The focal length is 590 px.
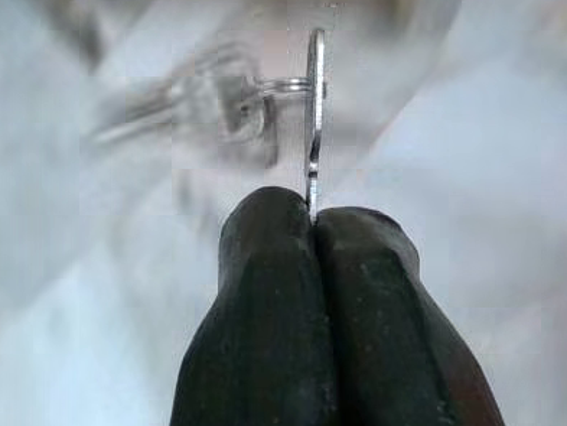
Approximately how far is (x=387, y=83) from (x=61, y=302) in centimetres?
55.4

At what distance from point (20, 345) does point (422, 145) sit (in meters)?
0.620

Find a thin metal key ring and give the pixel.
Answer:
[318, 113]

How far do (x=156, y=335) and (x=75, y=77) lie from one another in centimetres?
43.3

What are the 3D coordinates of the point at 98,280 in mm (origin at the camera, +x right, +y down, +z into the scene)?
(-259, 95, 817)

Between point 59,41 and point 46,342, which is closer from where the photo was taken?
point 46,342

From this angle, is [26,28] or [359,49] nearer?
[359,49]

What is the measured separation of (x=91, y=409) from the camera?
2.522ft

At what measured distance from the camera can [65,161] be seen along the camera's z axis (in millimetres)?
875

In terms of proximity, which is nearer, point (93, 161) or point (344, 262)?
point (344, 262)

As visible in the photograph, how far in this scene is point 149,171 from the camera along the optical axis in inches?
33.38

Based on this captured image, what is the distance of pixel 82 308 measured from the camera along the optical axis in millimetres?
809

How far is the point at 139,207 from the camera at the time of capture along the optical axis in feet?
2.743

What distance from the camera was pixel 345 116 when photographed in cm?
82.5

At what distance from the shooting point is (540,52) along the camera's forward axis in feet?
2.666

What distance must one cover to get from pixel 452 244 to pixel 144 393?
44.0cm

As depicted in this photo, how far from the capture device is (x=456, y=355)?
6.3 centimetres

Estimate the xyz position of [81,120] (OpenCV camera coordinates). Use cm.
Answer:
(-31.3, -14.2, 89.1)
